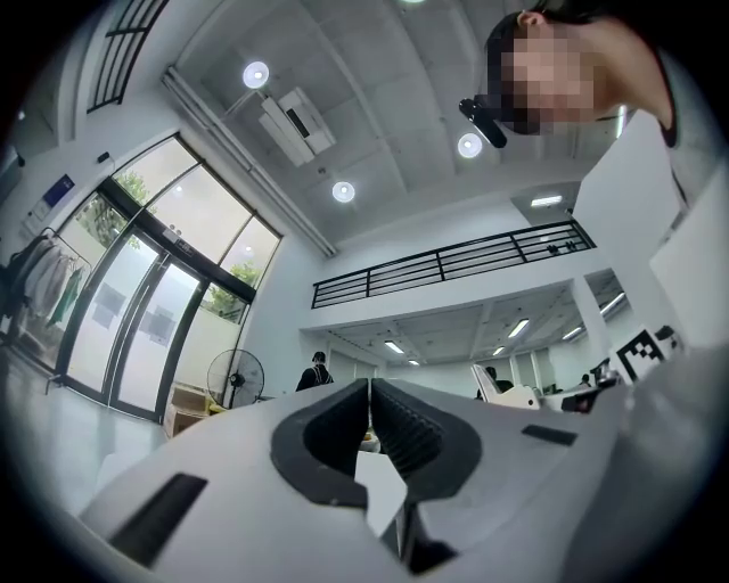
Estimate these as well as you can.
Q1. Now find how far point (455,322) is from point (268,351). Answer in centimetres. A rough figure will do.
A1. Approximately 388 cm.

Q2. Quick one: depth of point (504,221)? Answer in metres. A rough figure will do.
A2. Approximately 2.95 m.

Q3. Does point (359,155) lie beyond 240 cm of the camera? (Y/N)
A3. Y.

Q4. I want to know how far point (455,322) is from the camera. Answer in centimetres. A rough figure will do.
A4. Approximately 349 cm.

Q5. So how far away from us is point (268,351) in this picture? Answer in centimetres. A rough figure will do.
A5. Approximately 288 cm.

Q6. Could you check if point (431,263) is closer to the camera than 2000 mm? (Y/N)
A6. N.

